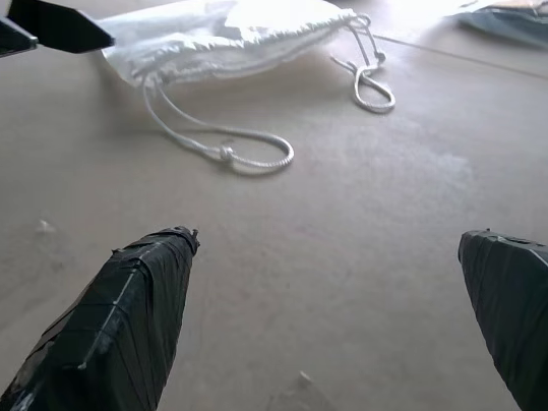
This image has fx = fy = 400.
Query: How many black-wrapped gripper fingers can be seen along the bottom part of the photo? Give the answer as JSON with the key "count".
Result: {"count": 2}
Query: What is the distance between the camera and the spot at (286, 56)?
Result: 29.7 centimeters.
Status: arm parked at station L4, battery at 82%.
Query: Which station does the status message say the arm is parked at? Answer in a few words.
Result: Station L4
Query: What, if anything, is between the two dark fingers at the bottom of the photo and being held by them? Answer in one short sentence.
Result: The gripper isn't holding anything.
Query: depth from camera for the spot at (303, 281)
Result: 16.7 centimeters.
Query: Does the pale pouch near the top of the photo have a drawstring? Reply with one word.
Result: Yes
